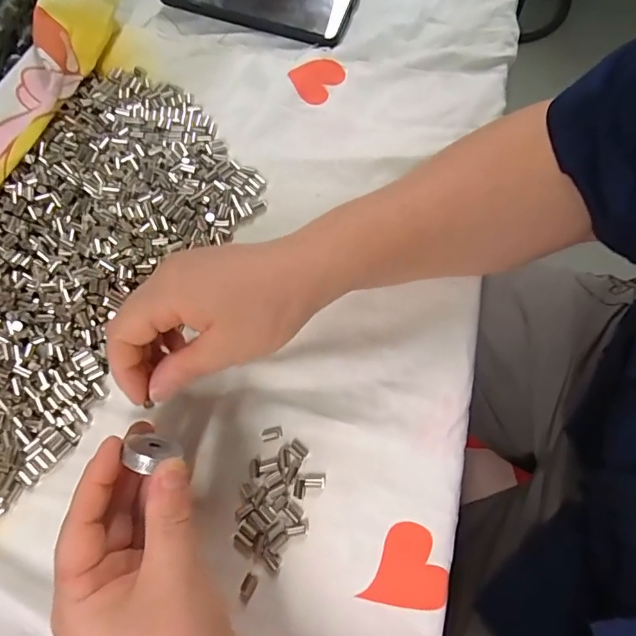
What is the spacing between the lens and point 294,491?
27.7 centimetres

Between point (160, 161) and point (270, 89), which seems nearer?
point (160, 161)

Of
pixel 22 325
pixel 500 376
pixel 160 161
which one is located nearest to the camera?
pixel 22 325

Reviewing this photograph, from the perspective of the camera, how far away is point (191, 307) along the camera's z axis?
22.4 centimetres

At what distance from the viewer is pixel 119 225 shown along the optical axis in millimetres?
321

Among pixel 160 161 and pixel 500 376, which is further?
pixel 500 376

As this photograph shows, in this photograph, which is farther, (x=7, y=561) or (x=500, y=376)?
(x=500, y=376)

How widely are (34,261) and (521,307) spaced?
418 mm

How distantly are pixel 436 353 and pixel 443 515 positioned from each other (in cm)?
9.4

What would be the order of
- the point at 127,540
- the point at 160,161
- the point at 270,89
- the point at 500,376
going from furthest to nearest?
the point at 500,376, the point at 270,89, the point at 160,161, the point at 127,540

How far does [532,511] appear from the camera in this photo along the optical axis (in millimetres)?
422

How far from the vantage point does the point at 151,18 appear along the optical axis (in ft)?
1.360

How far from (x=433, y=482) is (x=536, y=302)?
0.850 feet

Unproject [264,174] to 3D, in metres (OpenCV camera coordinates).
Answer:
(-0.040, -0.106, 0.352)

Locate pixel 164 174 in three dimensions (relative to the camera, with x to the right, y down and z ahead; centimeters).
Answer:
(-11.1, -10.4, 34.0)

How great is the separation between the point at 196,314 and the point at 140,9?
0.342m

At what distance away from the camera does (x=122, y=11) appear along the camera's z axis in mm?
411

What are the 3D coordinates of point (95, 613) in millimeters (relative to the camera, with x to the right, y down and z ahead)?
(-90, 120, 194)

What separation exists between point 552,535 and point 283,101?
1.344ft

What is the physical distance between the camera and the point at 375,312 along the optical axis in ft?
1.043

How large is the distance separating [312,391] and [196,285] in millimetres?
107

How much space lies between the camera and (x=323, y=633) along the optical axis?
255 millimetres

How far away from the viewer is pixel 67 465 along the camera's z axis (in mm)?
284
